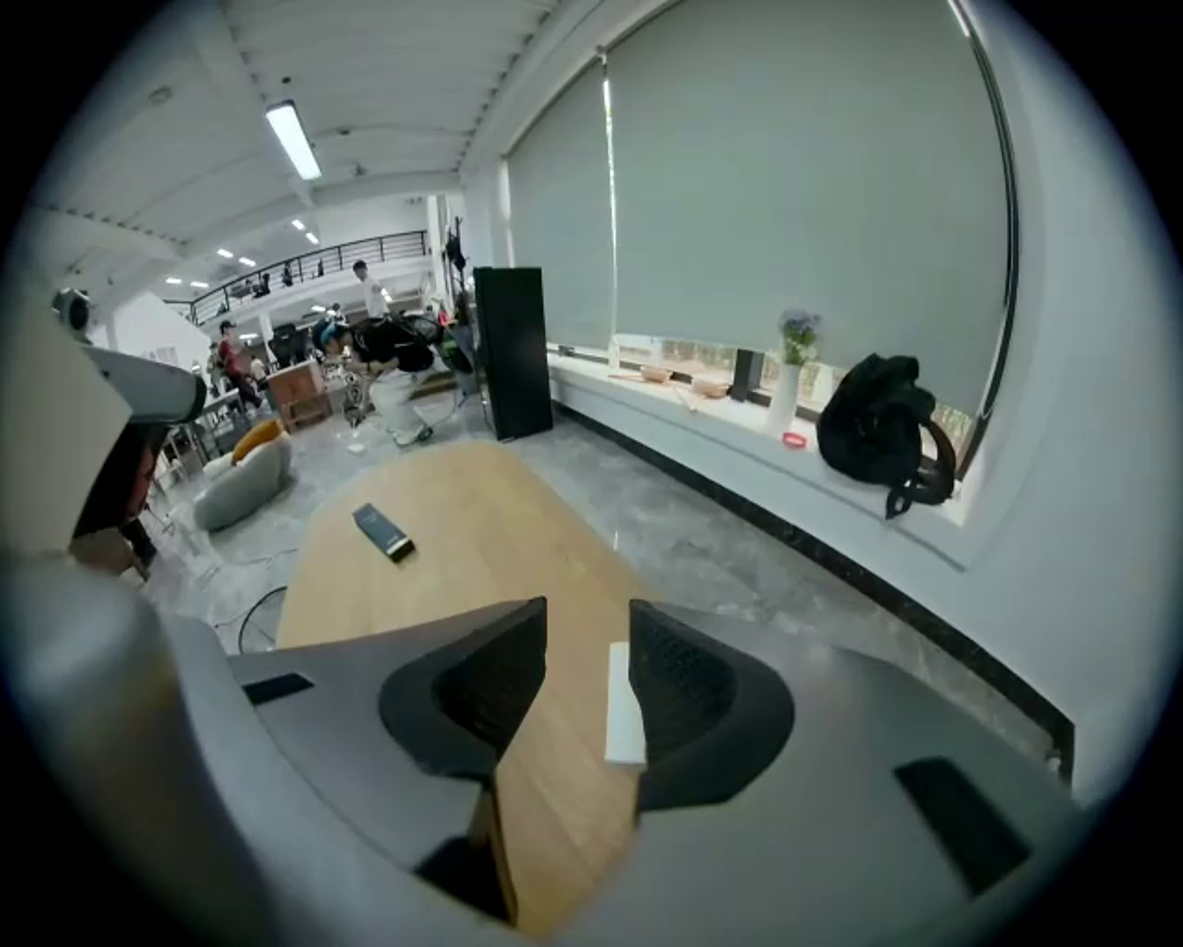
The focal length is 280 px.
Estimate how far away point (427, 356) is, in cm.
165.6
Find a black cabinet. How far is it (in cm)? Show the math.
Position in the image: (512, 352)
Edges: (476, 355), (547, 349)
Size in pixels = sqrt((547 - 476)^2 + (355 - 349)^2) = 71 px
Actual size: about 41.3 cm
Depth = focal length * actual size / size in pixels = 280 * 41.3 / 71 = 162.9 cm
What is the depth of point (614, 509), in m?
1.145
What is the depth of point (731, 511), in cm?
108.0
